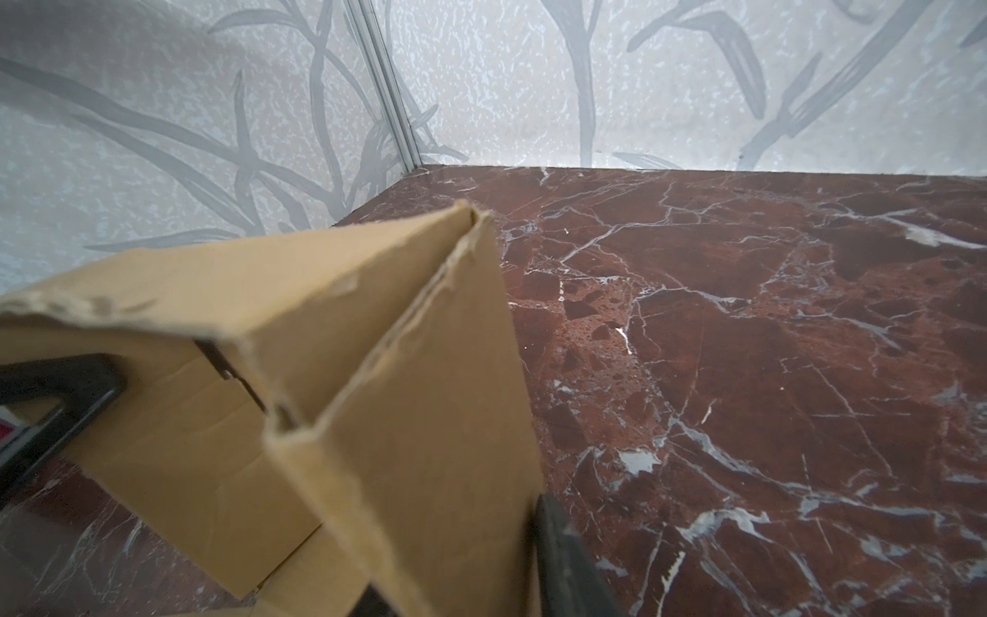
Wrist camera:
Query: left or right of the jaws: the box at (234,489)
Result: left
Query: Give me the range from the camera to the box. Answer in m.
Result: about 0.167 m
